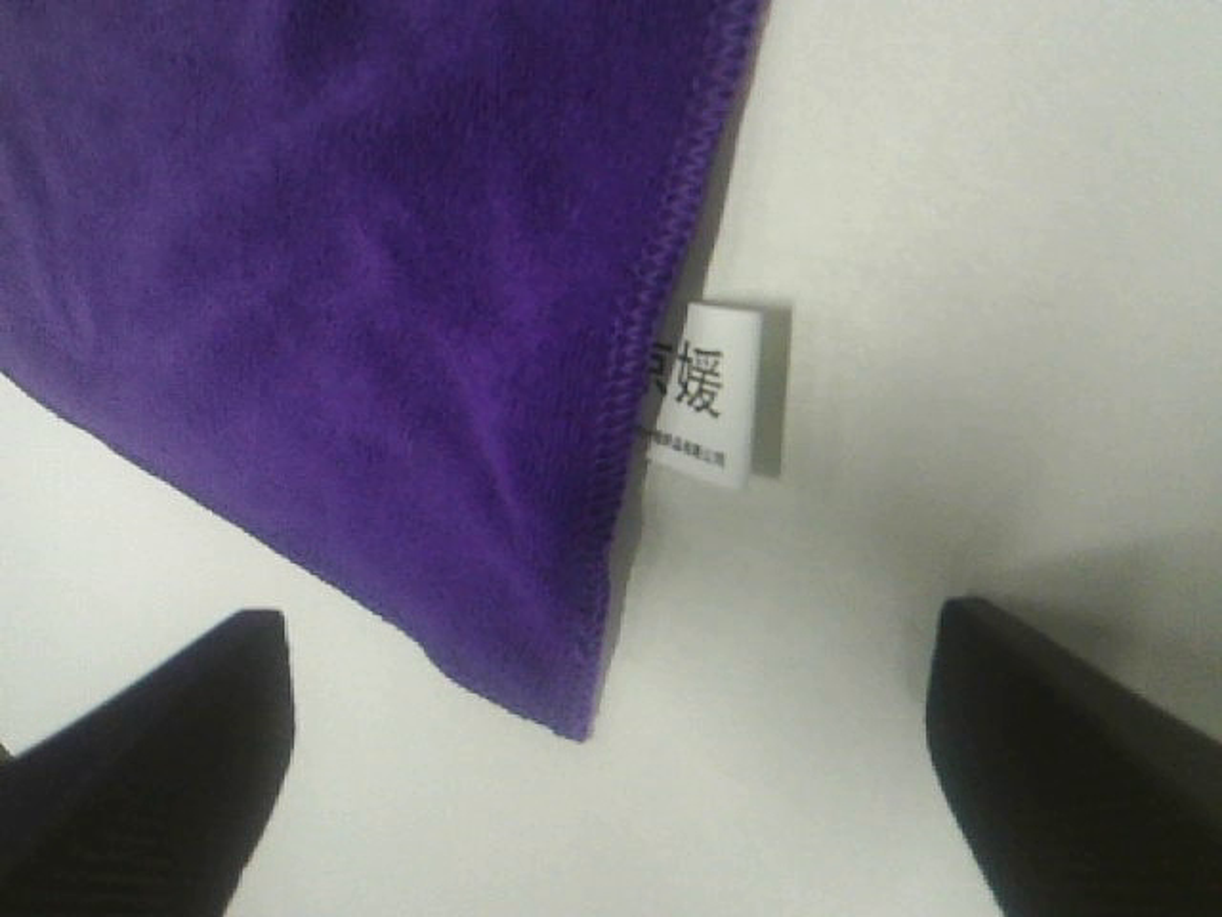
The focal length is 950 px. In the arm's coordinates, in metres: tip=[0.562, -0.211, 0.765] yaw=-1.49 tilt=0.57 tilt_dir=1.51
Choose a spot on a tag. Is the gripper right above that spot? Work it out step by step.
Tag: at (701, 363)
Where the gripper would land: (702, 596)
Error right in the picture ~ 0.000 m
Error up in the picture ~ 0.036 m
Picture right, in the arm's axes = (cos(yaw), sin(yaw)) = (cos(-1.49), sin(-1.49)) = (0.081, -0.997)
Picture up, in the arm's axes = (-sin(yaw), cos(yaw)) = (0.997, 0.081)
Move = error right * picture right + error up * picture up = 0.000 * (0.081, -0.997) + 0.036 * (0.997, 0.081) = (0.036, 0.003) m
Goal = tip + move = (0.562, -0.211) + (0.036, 0.003) = (0.598, -0.208) m
Length of the move = sqrt(0.036**2 + 0.003**2) = 0.036 m
Lined up (within 0.02 m)? 0.036 >= 0.02, so no
